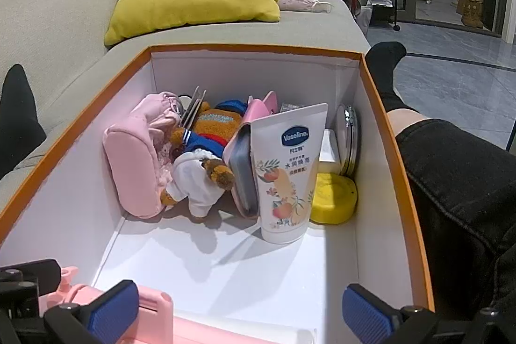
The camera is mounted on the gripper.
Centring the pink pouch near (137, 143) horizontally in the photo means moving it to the right.
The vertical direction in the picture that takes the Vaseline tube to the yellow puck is down.
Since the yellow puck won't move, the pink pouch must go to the right in the image to meet it.
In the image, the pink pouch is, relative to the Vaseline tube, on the left.
